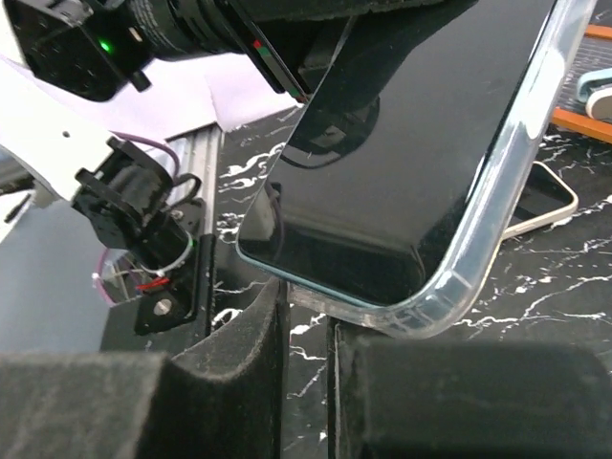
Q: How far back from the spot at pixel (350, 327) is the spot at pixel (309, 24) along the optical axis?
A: About 6.3 cm.
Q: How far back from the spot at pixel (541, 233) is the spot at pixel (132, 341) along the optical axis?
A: About 8.3 cm.
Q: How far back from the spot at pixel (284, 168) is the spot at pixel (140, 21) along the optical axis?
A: About 11.5 cm.
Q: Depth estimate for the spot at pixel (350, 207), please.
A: About 9.7 cm.
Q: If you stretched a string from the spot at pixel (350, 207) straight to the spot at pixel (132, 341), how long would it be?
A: About 41.2 cm.
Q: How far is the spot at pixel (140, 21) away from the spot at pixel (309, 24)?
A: About 12.2 cm.
